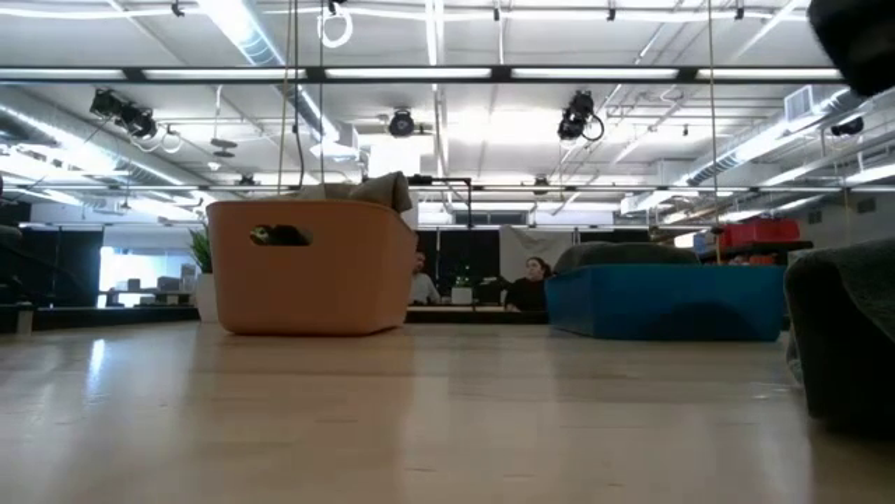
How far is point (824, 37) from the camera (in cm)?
17.3
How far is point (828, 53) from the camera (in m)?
0.179
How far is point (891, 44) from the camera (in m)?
0.189
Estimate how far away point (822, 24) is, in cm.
16.8
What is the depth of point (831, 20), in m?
0.167
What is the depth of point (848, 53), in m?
0.178
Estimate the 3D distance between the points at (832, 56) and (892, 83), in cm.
3.3
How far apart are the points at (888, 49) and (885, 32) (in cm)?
2.4
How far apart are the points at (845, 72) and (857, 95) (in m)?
0.018
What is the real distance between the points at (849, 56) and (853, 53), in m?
0.001
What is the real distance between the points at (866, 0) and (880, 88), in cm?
3.8
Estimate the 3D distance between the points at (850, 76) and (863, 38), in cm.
1.5
